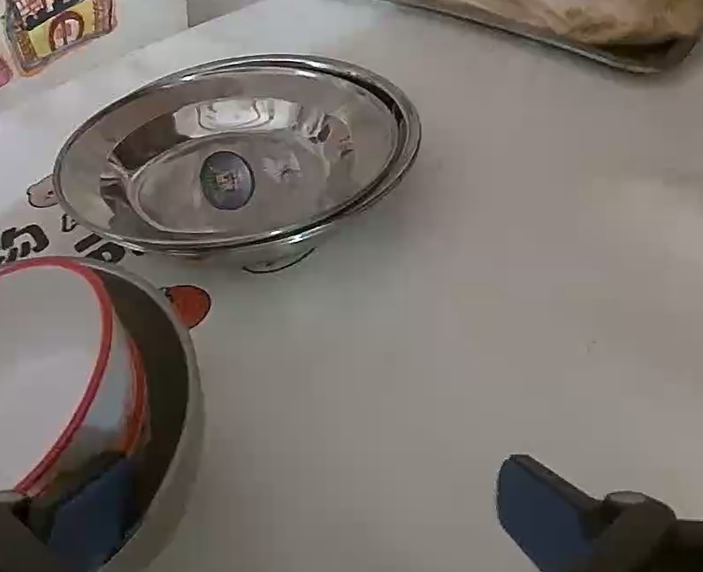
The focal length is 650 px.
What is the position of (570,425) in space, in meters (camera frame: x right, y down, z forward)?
(0.076, 0.047, 0.213)

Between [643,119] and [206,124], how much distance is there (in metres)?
0.248

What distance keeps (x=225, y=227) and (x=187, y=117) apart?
89 millimetres

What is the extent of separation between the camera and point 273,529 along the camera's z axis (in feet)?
0.634

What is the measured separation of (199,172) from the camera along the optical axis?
31.6 cm

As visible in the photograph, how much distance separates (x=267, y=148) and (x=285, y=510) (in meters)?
0.191

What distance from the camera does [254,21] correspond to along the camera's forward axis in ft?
1.560

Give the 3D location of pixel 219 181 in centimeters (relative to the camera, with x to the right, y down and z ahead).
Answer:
(-6.3, -5.0, 30.9)

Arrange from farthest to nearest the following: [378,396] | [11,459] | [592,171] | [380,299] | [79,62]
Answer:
[79,62], [592,171], [380,299], [378,396], [11,459]

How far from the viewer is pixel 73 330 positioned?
168mm

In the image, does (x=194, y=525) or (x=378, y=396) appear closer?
(x=194, y=525)

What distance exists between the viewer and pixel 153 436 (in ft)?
0.504

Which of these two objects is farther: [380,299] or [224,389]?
[380,299]

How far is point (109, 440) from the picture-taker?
0.140 meters

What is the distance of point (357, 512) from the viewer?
197mm

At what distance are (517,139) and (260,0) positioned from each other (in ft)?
0.947

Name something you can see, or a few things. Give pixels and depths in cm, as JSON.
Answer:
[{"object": "steel tray", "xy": [496, 22], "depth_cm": 42.2}, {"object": "steel bowl", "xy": [173, 398], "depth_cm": 16.3}]

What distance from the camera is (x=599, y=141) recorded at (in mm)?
334
